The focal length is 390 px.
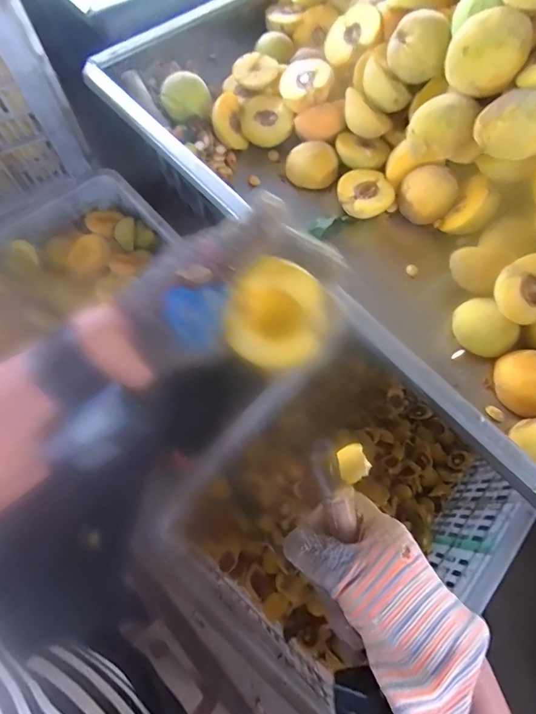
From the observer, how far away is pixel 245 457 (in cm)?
64.6

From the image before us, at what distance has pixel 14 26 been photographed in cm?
50.9

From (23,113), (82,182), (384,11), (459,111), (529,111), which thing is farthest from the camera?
(82,182)

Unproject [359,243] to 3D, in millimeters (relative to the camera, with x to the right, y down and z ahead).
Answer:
(117, -146, 496)

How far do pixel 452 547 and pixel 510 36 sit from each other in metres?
0.607

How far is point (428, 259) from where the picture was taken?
1.621 ft

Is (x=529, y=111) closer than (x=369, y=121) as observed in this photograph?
Yes

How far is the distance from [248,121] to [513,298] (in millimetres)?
395

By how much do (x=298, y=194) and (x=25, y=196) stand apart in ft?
1.727

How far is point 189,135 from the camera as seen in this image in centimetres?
49.9

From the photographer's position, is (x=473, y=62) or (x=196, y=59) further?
(x=196, y=59)

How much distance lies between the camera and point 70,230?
0.745 metres

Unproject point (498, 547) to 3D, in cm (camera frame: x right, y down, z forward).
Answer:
(28.2, 23.3, 47.2)

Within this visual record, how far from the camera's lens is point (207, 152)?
50.5cm

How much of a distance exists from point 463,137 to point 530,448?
1.020 feet

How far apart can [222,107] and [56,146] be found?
0.336 metres

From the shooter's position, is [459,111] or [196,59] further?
[196,59]

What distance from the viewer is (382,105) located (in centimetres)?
45.3

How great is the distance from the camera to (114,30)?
0.593 meters

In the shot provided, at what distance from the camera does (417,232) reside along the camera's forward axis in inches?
19.30

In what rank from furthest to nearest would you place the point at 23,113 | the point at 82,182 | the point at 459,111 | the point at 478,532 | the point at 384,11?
the point at 82,182
the point at 23,113
the point at 478,532
the point at 384,11
the point at 459,111

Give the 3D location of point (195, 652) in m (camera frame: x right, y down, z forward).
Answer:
(-0.105, 0.430, 0.561)

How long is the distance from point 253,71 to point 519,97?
33.6cm
